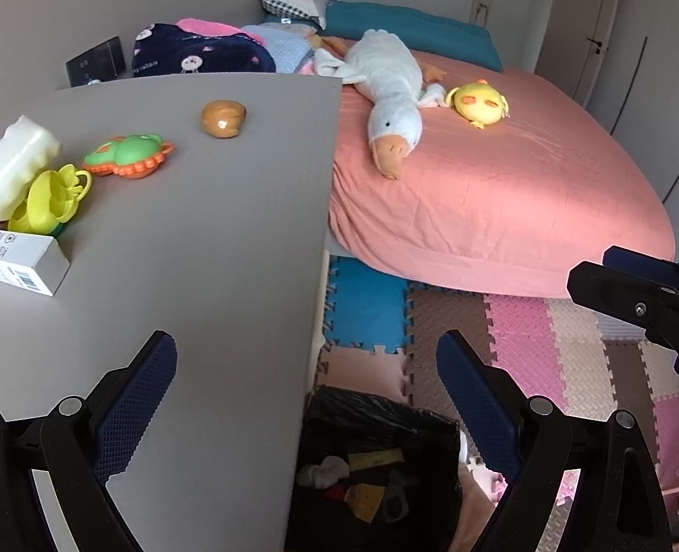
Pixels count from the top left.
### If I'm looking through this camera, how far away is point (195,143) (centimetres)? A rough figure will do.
Roughly 25 centimetres

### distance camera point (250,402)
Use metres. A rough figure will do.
Roughly 0.13 metres

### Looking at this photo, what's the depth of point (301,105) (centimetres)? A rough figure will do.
Roughly 31 centimetres

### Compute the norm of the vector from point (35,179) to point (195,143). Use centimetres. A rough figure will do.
Roughly 14 centimetres

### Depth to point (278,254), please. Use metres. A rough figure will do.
Roughly 0.19 metres

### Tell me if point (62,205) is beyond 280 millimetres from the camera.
No

